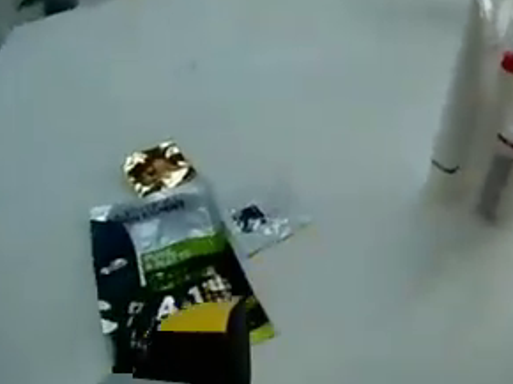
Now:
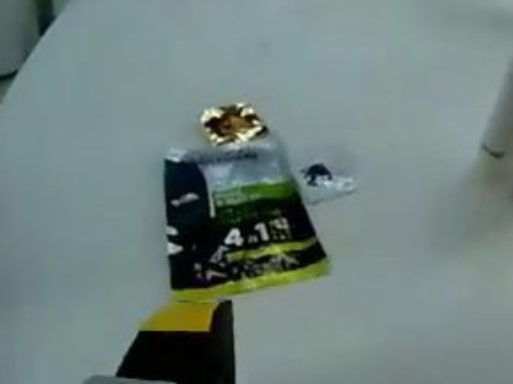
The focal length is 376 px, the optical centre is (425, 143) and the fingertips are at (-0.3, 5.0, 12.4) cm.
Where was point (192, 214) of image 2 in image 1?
[122, 283]
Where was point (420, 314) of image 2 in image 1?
[382, 371]
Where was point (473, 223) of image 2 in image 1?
[432, 253]
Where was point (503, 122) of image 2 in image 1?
[454, 132]
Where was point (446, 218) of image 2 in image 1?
[401, 250]
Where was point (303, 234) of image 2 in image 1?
[240, 295]
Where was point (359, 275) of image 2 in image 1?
[309, 332]
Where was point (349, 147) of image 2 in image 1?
[285, 182]
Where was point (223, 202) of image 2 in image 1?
[153, 265]
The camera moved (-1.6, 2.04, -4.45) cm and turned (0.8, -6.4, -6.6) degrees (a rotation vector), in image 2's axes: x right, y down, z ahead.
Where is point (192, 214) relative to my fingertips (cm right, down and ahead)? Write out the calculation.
Match in image 1: (122, 283)
Lens distortion: too large to triangulate
Depth by eye ≈ 24.7 cm
Right of the camera ≈ -18.2 cm
Down from the camera ≈ 5.6 cm
From the fingertips = (right, down, depth) - fingertips = (-18.2, 5.6, 24.7) - (-0.3, 5.0, 12.4) = (-17.9, 0.6, 12.3) cm
If I closed now, would that point be between the fingertips? no
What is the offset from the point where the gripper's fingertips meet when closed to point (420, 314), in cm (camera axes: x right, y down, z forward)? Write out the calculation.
Match in image 1: (382, 371)
Lens distortion: too large to triangulate
Depth by eye ≈ 23.9 cm
Right of the camera ≈ -0.4 cm
Down from the camera ≈ 11.7 cm
From the fingertips = (right, down, depth) - fingertips = (-0.4, 11.7, 23.9) - (-0.3, 5.0, 12.4) = (-0.1, 6.7, 11.5) cm
If I closed now, would that point be between the fingertips? no
